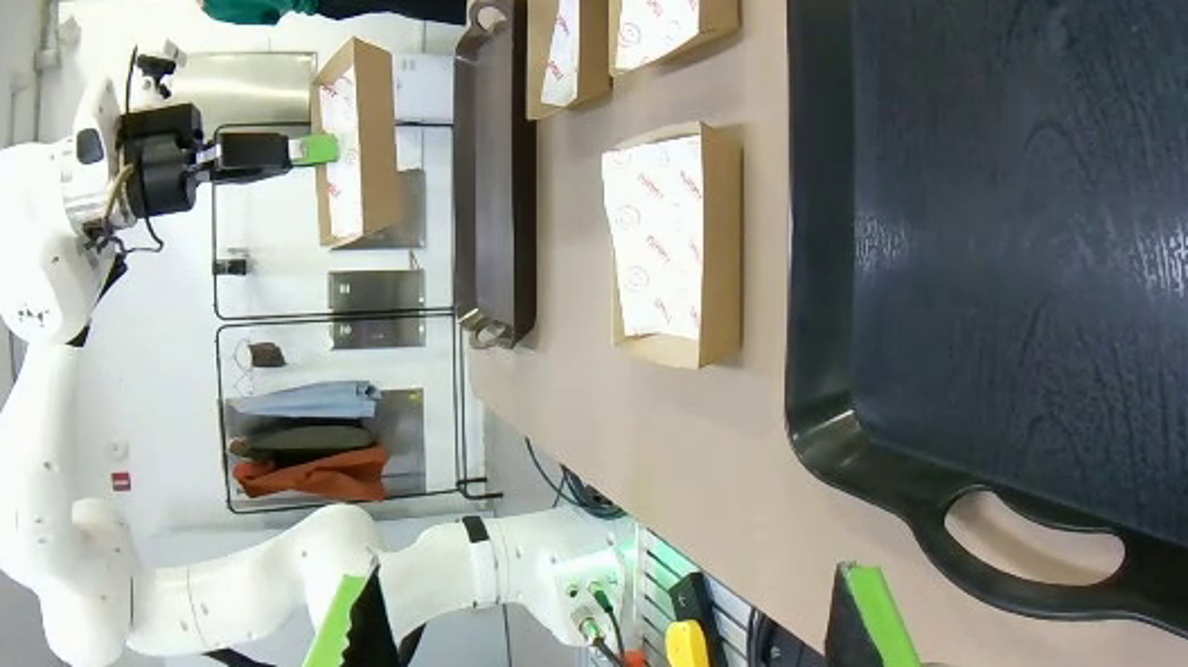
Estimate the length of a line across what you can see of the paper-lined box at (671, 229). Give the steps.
Physical size ≈ 14.9 cm
Edges: (671, 129), (671, 366)
Apparent size = 366 - 129 = 237 px
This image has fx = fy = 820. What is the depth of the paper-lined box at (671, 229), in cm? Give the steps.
Distance = focal length * physical size / apparent size = 820 * 14.9 / 237 = 51.6 cm
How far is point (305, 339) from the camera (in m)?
3.93
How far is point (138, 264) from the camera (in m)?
3.58
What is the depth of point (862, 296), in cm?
36.5
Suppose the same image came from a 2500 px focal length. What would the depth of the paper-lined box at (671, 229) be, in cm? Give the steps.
Distance = focal length * physical size / apparent size = 2500 * 14.9 / 237 = 157.2 cm
